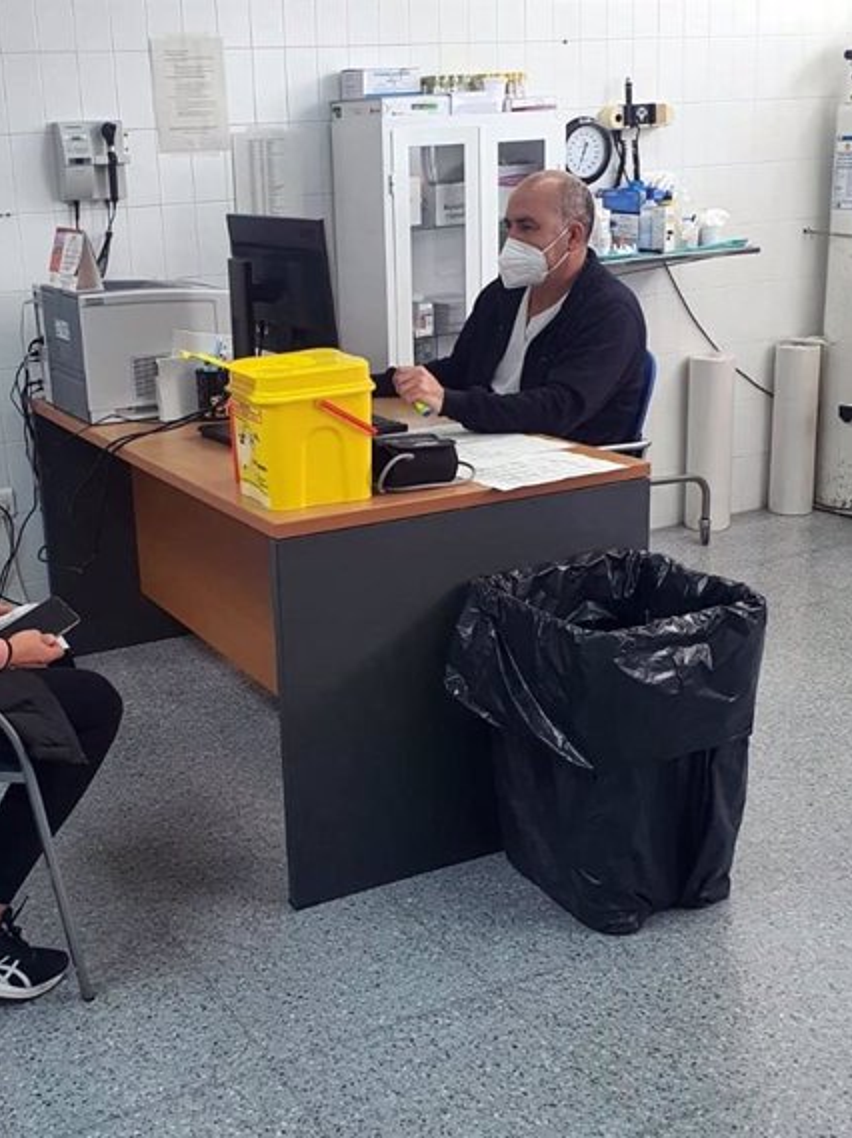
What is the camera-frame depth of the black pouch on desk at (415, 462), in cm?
252.0
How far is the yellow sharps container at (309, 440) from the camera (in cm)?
242.2
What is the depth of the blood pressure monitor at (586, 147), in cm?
444.1
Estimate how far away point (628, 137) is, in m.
4.449
